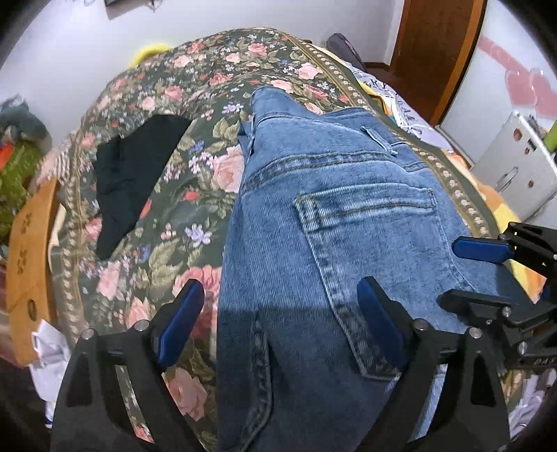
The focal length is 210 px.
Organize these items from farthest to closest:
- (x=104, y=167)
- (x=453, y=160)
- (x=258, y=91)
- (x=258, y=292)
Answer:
(x=104, y=167), (x=453, y=160), (x=258, y=91), (x=258, y=292)

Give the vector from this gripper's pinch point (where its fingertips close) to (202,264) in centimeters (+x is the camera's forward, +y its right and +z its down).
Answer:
(2.1, -5.8, -0.5)

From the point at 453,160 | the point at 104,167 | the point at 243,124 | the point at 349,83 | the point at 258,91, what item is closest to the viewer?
the point at 258,91

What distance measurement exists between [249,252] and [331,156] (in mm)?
81

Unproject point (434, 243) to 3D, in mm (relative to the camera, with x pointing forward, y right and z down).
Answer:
(126, 113, 14)

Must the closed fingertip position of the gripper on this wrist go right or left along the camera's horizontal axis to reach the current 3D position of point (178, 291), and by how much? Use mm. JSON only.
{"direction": "left", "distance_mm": 72}

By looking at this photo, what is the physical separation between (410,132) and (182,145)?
0.427 meters

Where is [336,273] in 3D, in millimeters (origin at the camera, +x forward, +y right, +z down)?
(112, 31, 27)

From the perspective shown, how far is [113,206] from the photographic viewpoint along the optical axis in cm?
28.3

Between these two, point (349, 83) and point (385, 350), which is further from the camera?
point (349, 83)

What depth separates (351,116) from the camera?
208mm

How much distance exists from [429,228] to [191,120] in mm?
310

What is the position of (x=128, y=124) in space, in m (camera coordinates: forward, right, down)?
(0.389, -0.371, -0.245)

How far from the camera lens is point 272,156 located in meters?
0.134

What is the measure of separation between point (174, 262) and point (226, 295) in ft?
0.223

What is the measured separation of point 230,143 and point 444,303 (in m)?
0.250

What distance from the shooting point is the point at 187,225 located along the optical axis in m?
0.177

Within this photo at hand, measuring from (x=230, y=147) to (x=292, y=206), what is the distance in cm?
13.9

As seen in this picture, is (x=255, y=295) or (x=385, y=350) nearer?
(x=385, y=350)

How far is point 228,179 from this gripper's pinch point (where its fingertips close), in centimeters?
12.9

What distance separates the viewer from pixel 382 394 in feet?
0.252

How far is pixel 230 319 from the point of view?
4.21 inches

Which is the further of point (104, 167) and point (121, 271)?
point (104, 167)

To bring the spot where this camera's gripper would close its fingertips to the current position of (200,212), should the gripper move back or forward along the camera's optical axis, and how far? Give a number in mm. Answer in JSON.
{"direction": "forward", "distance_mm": 57}

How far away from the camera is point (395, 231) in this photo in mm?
121

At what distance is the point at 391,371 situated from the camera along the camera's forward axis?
0.270 ft

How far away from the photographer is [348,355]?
9.2cm
